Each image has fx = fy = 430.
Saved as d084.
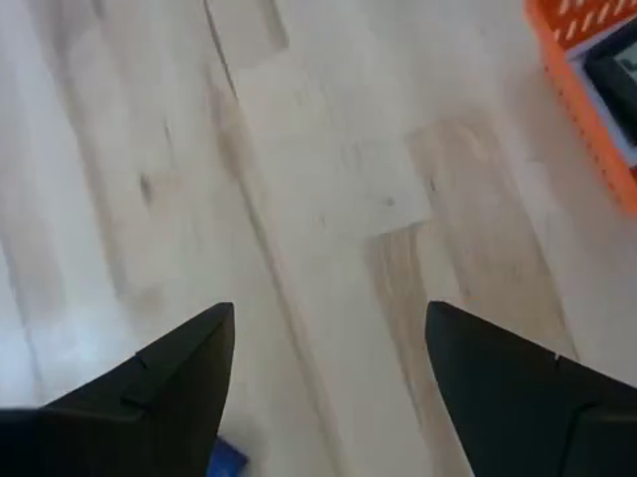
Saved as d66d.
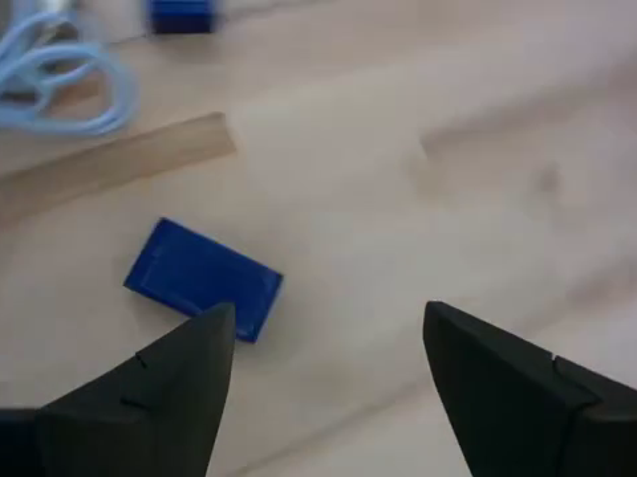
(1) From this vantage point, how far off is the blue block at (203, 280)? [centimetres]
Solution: 17.9 centimeters.
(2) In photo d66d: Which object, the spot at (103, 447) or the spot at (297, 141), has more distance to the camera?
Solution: The spot at (297, 141).
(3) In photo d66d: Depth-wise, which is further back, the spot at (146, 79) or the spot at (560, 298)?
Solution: The spot at (560, 298).
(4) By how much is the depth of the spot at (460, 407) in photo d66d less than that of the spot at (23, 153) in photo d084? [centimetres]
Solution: 22.6 centimeters.
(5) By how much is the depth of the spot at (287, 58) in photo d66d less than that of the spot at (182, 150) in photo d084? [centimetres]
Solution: 5.6 centimeters.
